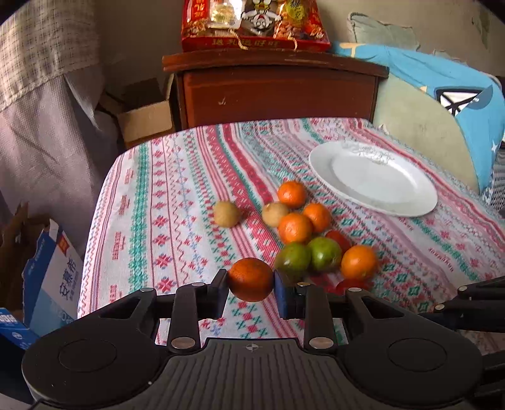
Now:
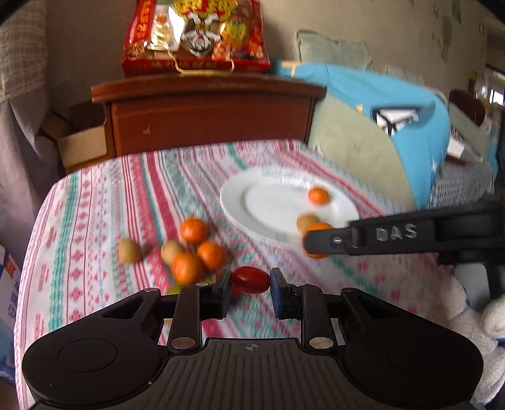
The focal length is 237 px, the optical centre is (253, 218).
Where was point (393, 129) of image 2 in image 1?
[457, 111]
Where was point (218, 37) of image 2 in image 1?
[278, 17]
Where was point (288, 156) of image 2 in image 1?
[359, 133]
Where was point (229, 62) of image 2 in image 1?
[292, 41]
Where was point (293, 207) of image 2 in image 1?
[378, 178]
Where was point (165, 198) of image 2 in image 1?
[251, 166]
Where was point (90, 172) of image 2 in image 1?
[161, 143]
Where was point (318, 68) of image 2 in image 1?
[379, 49]
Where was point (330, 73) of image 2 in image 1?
[392, 54]
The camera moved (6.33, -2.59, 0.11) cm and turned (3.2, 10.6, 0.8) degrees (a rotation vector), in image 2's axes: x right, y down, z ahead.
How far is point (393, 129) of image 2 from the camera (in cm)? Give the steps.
In image 1: (457, 111)
Lens distortion: too large to triangulate
Estimated depth ≈ 36.1 cm
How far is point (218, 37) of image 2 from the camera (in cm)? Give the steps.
In image 1: (278, 17)
Lens distortion: too large to triangulate
Estimated depth ≈ 46.8 cm
